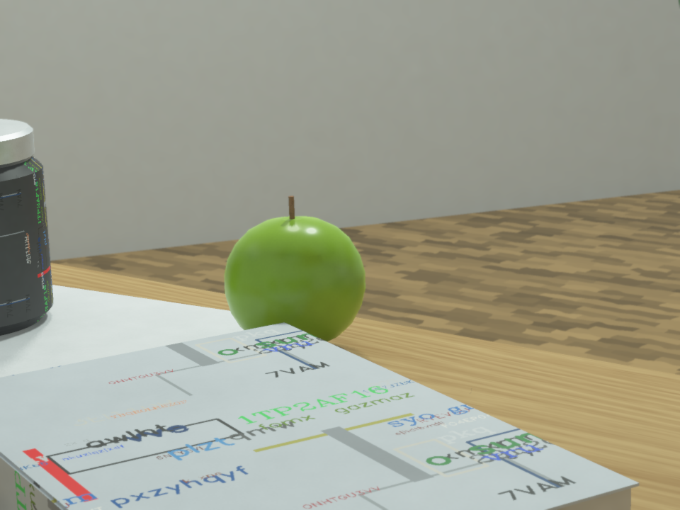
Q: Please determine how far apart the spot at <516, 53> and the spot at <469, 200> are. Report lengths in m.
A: 0.37
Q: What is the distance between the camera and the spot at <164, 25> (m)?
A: 3.55
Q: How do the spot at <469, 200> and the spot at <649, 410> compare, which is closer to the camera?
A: spot at <649, 410>
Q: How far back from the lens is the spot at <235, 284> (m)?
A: 0.72
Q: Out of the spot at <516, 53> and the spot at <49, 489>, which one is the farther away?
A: spot at <516, 53>
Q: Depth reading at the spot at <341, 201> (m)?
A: 3.78
